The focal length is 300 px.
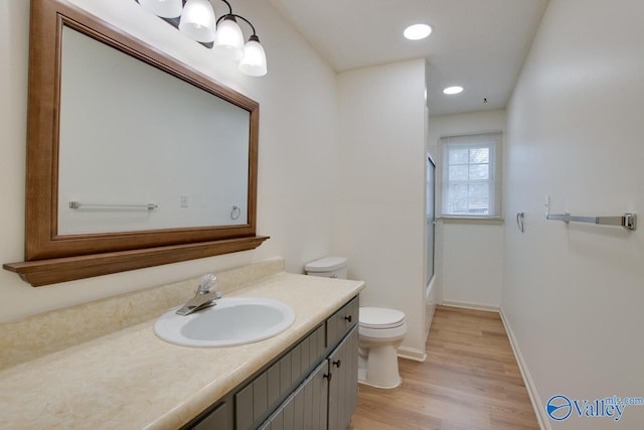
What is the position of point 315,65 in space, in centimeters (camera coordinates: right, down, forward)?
(-5, -115, 236)

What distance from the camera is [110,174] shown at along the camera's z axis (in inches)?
39.6

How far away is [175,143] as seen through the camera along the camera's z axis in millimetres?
1239

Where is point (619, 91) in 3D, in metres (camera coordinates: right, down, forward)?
(0.93, -0.39, 0.95)

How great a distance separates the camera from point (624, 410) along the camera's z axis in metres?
0.88

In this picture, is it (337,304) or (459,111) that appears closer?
(337,304)

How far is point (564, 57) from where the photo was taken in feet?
4.85

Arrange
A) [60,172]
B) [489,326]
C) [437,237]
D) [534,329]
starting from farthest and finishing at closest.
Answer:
[437,237] > [489,326] > [534,329] > [60,172]

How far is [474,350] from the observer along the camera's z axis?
8.77 feet

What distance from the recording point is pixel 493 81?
9.29 ft

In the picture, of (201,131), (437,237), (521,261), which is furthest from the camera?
(437,237)

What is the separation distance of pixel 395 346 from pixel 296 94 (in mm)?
1901

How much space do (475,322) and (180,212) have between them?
3306 mm

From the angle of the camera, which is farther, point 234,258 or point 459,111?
point 459,111

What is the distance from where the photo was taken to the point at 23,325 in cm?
80

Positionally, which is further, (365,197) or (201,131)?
(365,197)

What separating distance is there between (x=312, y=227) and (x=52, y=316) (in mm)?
1632

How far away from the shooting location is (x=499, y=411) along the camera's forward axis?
1866 millimetres

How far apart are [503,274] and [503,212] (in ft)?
2.38

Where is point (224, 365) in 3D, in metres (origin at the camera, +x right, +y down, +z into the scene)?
(-0.25, 0.39, 0.79)

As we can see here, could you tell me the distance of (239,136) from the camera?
1569mm

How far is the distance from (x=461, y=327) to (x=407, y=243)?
1.40 m

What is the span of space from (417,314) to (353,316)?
1.09 metres
